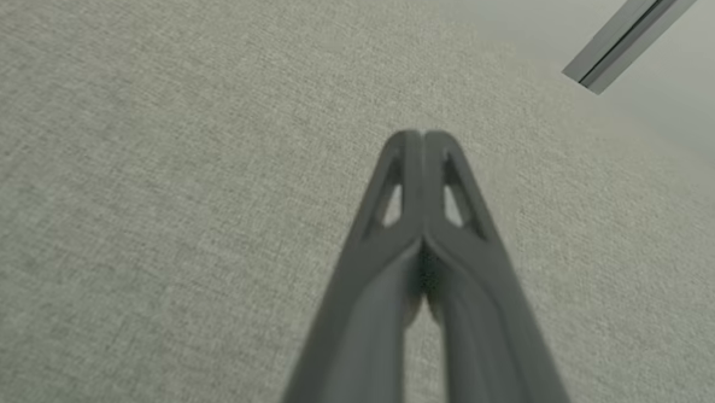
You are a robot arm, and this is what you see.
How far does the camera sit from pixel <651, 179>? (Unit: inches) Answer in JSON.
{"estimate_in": 14.6}
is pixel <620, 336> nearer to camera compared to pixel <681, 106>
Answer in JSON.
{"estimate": true}
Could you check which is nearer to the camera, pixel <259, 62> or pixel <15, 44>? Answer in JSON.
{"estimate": "pixel <15, 44>"}
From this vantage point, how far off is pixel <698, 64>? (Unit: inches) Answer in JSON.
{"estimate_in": 27.3}
